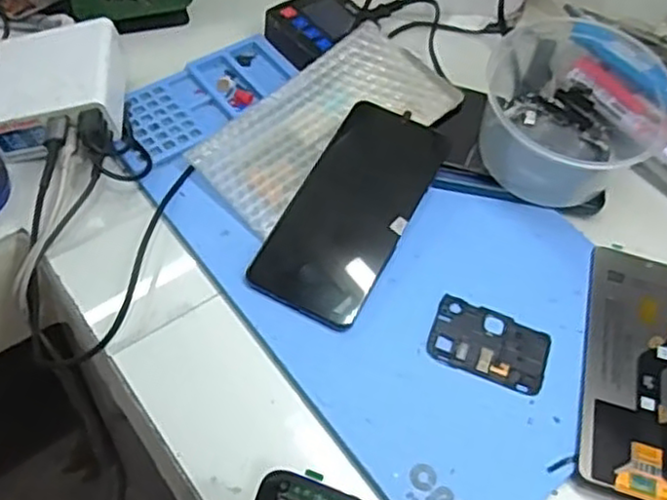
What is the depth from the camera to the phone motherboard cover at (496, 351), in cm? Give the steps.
Edge pixels: (433, 322), (546, 366)
True size across the view ~ 7.2 cm
Size in pixels = sqrt((546 - 433)**2 + (366 - 322)**2) = 121 px
Focal length ~ 700 px
Depth = focal length * true size / size in pixels = 700 * 7.2 / 121 = 41.7 cm
